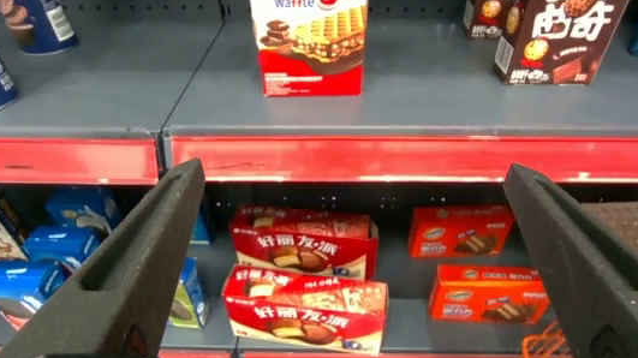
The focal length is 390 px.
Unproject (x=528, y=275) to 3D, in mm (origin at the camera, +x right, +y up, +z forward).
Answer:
(314, -145, 574)

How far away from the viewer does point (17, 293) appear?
0.563 meters

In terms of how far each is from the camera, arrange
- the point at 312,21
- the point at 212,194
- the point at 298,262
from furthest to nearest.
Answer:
the point at 212,194 > the point at 298,262 > the point at 312,21

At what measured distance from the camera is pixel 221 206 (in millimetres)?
798

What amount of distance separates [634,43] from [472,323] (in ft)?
1.469

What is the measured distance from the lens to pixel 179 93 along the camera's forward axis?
0.404 metres

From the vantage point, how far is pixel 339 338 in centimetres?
57.4

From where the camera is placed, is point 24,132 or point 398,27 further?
point 398,27

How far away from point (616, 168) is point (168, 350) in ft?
2.080

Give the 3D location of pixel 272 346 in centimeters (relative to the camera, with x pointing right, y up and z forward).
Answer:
(-7.3, -26.2, 61.0)

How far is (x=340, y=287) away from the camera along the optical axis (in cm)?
55.7

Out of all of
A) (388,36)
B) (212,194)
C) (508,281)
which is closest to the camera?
(388,36)

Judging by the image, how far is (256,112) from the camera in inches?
14.30

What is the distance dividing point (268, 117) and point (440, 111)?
6.16 inches

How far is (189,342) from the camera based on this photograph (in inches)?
24.46

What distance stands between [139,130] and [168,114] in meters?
0.032

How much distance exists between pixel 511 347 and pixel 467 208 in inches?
9.01

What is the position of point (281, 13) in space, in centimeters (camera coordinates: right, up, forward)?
(-3.2, 14.2, 33.8)

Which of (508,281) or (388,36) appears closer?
(388,36)

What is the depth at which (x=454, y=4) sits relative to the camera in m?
0.523

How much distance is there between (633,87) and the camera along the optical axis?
384 mm

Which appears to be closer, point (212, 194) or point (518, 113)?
point (518, 113)

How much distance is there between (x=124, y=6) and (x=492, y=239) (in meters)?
0.699
